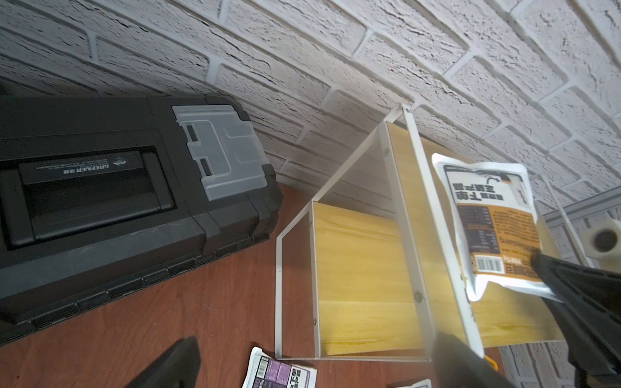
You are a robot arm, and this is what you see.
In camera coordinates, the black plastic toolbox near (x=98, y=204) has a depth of 25.5 cm.
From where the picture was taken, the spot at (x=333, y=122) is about 46.0 cm away.
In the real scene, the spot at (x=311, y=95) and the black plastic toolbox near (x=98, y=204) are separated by 31.0 cm, point to point.
